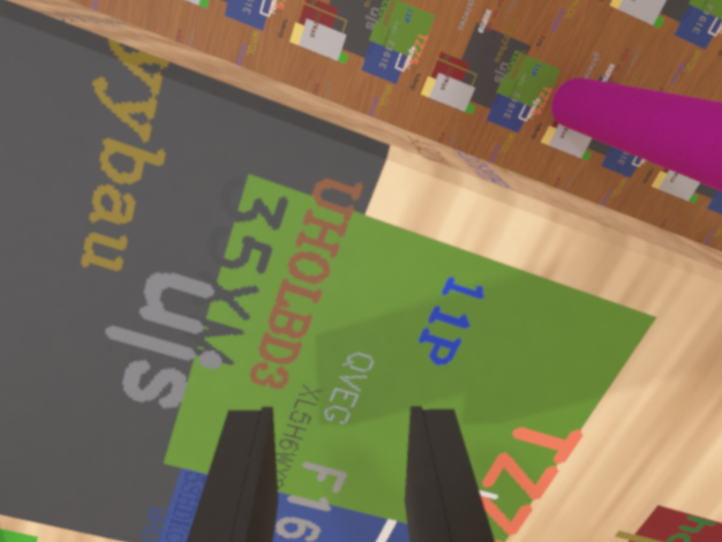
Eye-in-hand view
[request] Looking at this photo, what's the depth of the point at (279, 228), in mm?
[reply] 84 mm.
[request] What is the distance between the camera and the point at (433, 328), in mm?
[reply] 92 mm.
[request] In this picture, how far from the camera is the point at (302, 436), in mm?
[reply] 101 mm.
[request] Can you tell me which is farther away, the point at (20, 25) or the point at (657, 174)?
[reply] The point at (657, 174).
